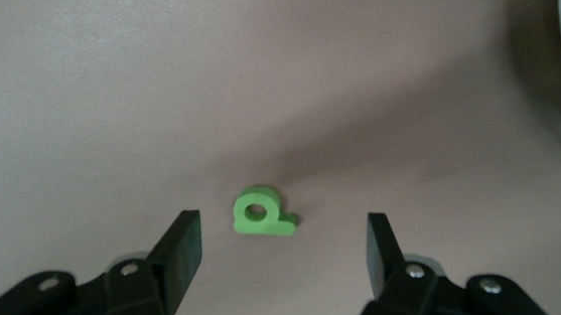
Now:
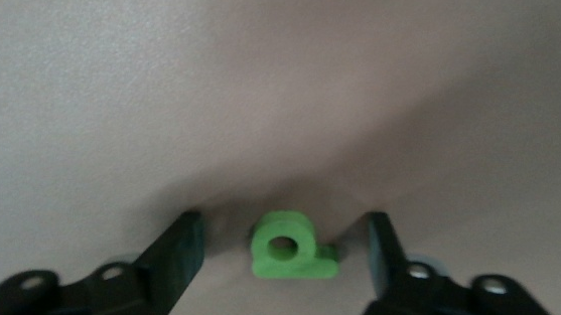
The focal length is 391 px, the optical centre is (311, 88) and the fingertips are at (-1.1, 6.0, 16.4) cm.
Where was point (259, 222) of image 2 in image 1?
[240, 193]
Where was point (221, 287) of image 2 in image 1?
[211, 238]
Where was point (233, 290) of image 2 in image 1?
[219, 241]
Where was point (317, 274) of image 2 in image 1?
[280, 232]
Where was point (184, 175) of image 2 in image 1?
[185, 158]
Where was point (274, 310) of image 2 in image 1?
[249, 257]
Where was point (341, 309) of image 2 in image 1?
[298, 258]
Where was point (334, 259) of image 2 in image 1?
[293, 222]
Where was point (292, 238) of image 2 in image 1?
[263, 206]
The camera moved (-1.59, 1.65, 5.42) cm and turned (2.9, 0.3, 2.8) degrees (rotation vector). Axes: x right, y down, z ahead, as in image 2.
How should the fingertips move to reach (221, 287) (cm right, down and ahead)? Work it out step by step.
Match in image 1: (211, 238)
Lens distortion: small
Without the rotation = (211, 238) rotated by (-2.9, -0.3, -2.8) degrees = (215, 266)
Shift in y = 266 - 287 = -21 px
Pixels from centre = 266 - 88 = 178 px
Depth = (focal length * move down - pixels from centre * move ahead) / shift = (391 * 1.65 - 178 * 5.42) / (-21) = (645.15 - 964.76) / (-21) = -319.61 / (-21) = 15.2 cm
Right of the camera = (x - centre x) * depth / focal length = (221 - 311) * 15.2 / 391 = -3.5 cm
Down from the camera = (y - centre y) * depth / focal length = (287 - 88) * 15.2 / 391 = 7.7 cm
Offset = (right, down, depth) - fingertips = (-3.5, 7.7, 15.2) - (-1.1, 6.0, 16.4) = (-2.4, 1.7, -1.2) cm
Between the fingers? maybe
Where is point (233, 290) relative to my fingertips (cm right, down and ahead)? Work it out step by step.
Match in image 1: (219, 241)
Lens distortion: small
Without the rotation = (219, 241) rotated by (-2.9, -0.3, -2.8) degrees = (223, 269)
Shift in y = 269 - 290 = -21 px
Pixels from centre = 269 - 88 = 181 px
Depth = (focal length * move down - pixels from centre * move ahead) / shift = (391 * 1.65 - 181 * 5.42) / (-21) = (645.15 - 981.02) / (-21) = -335.87 / (-21) = 16.0 cm
Right of the camera = (x - centre x) * depth / focal length = (233 - 311) * 16.0 / 391 = -3.2 cm
Down from the camera = (y - centre y) * depth / focal length = (290 - 88) * 16.0 / 391 = 8.3 cm
Offset = (right, down, depth) - fingertips = (-3.2, 8.3, 16.0) - (-1.1, 6.0, 16.4) = (-2.1, 2.3, -0.4) cm
Between the fingers? no
